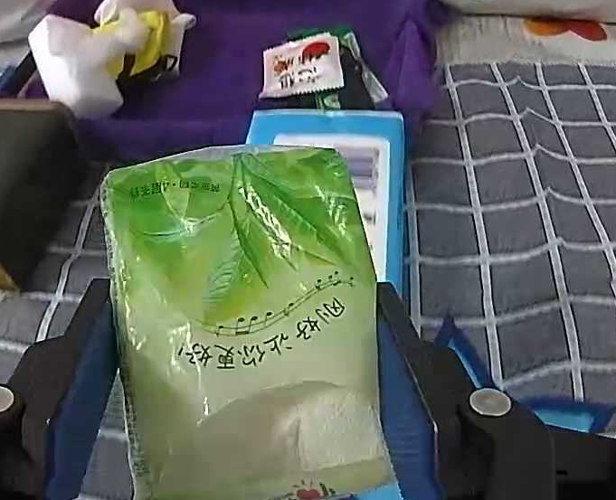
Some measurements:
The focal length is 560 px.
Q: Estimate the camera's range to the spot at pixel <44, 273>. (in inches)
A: 13.0 inches
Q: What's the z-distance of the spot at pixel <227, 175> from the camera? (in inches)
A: 4.4 inches
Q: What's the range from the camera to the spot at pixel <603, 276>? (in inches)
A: 11.5 inches
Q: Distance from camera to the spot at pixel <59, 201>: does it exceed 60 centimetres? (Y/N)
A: N
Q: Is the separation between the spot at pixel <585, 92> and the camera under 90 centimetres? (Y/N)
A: Y
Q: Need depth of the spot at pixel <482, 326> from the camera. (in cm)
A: 29.3 centimetres
